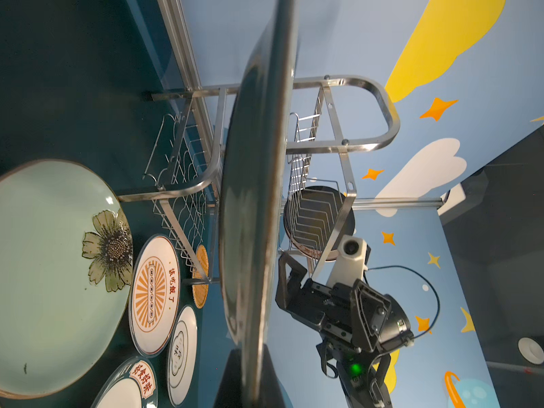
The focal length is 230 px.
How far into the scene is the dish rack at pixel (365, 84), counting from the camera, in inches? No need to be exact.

16 in

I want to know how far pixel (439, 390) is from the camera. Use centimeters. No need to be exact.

74 cm

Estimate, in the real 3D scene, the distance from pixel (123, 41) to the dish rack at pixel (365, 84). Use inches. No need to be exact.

15 in

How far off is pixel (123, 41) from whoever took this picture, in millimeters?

335 mm

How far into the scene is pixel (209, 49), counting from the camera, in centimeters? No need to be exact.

45 cm

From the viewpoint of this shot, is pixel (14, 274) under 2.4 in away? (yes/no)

no

